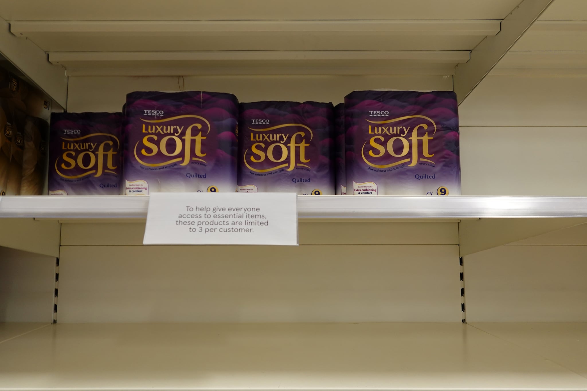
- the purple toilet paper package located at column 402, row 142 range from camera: 1337 mm
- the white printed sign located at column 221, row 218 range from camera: 1144 mm
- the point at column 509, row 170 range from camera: 1777 mm
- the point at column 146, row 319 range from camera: 1710 mm
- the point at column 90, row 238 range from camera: 1726 mm
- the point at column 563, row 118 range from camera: 1804 mm
